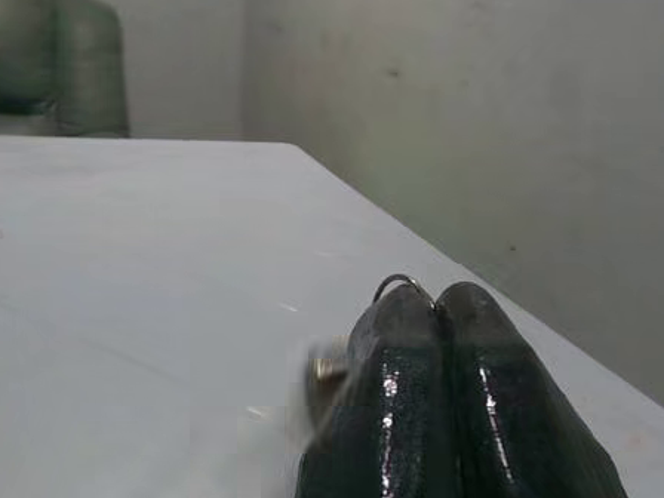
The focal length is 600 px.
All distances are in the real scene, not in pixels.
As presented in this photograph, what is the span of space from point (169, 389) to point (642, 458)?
24.5 centimetres

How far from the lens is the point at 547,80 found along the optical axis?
0.77 metres

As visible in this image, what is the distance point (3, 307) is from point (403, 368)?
0.38m

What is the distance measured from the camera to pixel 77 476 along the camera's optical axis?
0.815 ft

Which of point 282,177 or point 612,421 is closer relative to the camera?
point 612,421

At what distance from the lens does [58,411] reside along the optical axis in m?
0.29

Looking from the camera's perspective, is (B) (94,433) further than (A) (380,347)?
Yes

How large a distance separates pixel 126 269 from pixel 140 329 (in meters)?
0.10

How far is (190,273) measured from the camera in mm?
458

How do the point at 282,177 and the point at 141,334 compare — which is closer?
the point at 141,334

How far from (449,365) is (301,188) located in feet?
2.34

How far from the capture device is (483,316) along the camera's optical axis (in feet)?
0.27

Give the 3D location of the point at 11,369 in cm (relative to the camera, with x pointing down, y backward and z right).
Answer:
(6.2, -31.8, -16.3)

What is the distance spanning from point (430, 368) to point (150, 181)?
2.601ft

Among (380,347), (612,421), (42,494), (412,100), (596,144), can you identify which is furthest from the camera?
(412,100)

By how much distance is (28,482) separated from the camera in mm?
244

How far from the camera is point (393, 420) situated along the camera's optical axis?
6.3cm

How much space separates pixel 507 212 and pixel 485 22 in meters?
0.27

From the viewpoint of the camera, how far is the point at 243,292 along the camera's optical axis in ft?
1.42

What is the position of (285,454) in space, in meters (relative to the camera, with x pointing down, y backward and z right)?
(0.092, -0.270, -0.021)

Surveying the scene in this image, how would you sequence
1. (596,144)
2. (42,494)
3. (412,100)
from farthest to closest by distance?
(412,100)
(596,144)
(42,494)

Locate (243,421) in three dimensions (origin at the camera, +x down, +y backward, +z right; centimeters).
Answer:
(8.3, -29.1, -4.2)

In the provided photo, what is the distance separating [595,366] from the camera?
379 mm
